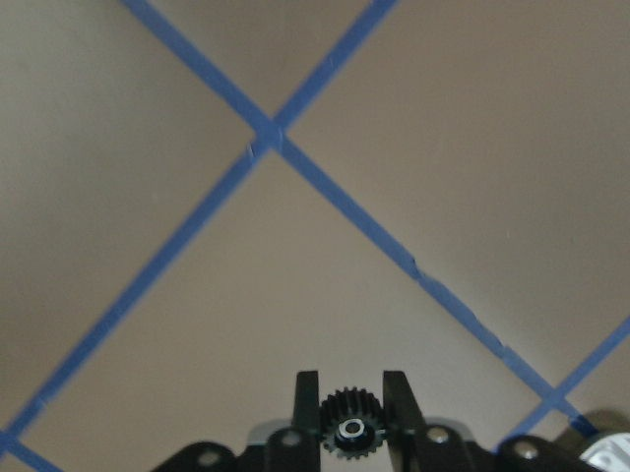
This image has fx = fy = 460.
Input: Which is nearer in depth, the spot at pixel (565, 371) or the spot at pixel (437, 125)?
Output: the spot at pixel (437, 125)
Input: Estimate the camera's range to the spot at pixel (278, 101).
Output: 0.240 m
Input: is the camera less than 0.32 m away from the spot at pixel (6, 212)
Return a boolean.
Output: true
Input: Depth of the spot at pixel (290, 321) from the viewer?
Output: 0.269 m
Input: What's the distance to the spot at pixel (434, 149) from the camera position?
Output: 0.251 m
